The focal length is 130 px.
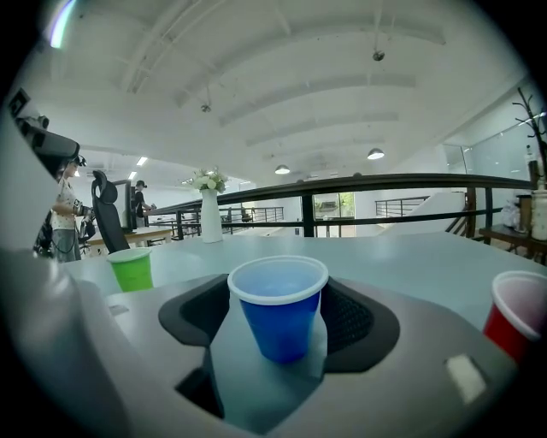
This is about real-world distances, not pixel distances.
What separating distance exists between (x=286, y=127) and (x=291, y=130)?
6.96 inches

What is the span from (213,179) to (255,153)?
224.35 inches

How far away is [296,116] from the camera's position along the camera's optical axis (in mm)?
3548

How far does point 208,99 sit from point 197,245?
3619mm

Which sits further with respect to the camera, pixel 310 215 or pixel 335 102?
pixel 335 102

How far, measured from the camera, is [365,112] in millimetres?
2932

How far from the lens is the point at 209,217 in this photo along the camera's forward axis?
54.3 centimetres

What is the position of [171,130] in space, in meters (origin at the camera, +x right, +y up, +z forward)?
(-2.550, 2.046, 2.364)

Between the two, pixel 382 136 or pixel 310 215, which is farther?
pixel 382 136

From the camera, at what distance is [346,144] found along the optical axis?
448.5cm

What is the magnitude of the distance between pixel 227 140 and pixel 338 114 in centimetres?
380.0

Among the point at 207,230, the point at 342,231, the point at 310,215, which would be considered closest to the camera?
the point at 207,230

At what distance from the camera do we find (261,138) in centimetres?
457.8

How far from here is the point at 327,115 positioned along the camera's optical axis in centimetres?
338.9

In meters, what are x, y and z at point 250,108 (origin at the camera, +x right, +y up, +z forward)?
(-0.667, 2.971, 3.044)

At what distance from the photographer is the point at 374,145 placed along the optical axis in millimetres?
4241

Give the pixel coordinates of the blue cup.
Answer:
(279, 304)

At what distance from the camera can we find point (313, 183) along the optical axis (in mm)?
685
